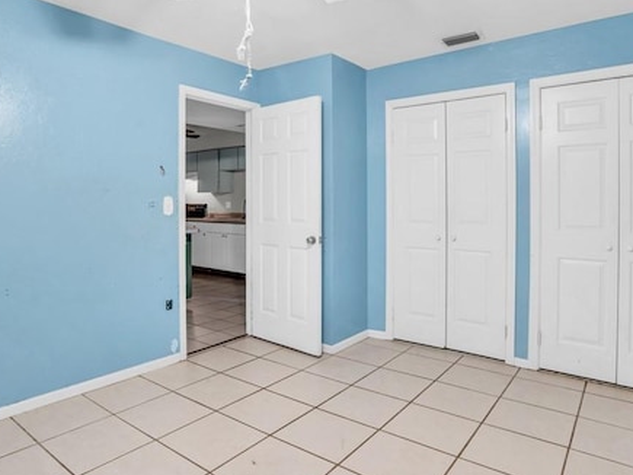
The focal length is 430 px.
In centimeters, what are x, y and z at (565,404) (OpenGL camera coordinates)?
(151, -101, -284)

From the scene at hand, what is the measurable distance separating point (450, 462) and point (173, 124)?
9.20ft

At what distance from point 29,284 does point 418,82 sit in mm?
3315

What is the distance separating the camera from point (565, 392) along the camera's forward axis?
3.01 metres

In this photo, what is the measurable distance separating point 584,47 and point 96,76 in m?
3.34

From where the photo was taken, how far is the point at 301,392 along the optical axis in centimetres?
290

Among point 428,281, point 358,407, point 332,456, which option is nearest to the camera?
point 332,456

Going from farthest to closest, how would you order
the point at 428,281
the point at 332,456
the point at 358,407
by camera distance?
the point at 428,281
the point at 358,407
the point at 332,456

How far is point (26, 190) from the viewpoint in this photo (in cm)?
242

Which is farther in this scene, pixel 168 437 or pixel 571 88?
pixel 571 88

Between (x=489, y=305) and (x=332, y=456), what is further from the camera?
(x=489, y=305)

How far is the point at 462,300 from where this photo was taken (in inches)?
145

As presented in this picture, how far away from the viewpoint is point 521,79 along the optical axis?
10.8 ft

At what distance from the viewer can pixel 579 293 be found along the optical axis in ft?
10.6

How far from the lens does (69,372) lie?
269 centimetres

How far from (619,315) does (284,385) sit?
229 cm

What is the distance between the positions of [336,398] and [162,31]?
2.79m

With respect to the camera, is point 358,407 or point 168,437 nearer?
point 168,437

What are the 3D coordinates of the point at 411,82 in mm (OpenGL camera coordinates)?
(815, 1361, -3772)

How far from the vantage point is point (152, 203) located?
3111 mm

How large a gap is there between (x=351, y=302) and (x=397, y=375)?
0.83 meters

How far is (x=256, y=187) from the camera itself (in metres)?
3.92

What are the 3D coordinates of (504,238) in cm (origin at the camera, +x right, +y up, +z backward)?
(143, 0, -346)
